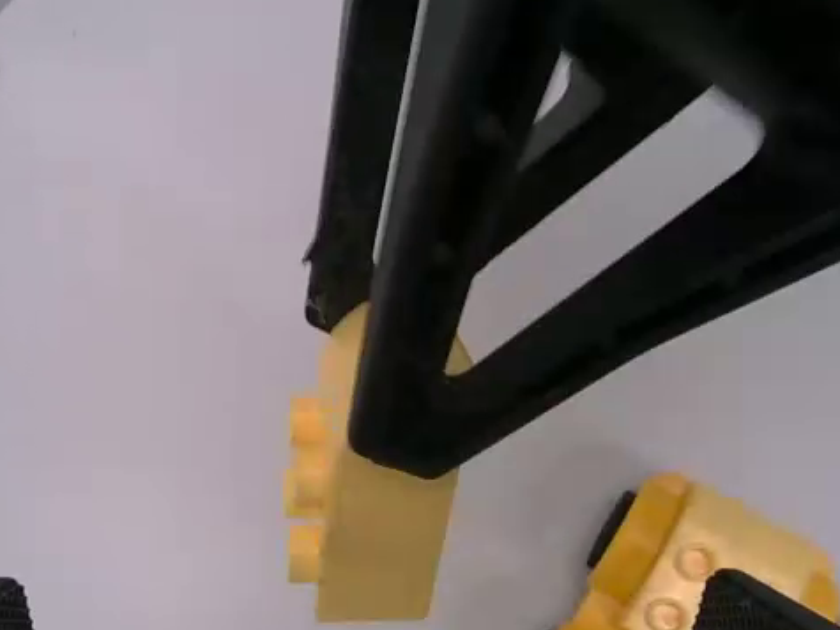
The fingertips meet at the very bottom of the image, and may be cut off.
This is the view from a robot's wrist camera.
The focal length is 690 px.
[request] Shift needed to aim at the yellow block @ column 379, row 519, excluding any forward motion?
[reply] Approximately 2 millimetres to the right and 7 millimetres up.
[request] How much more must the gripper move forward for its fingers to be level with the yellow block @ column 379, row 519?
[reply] 12 millimetres forward.
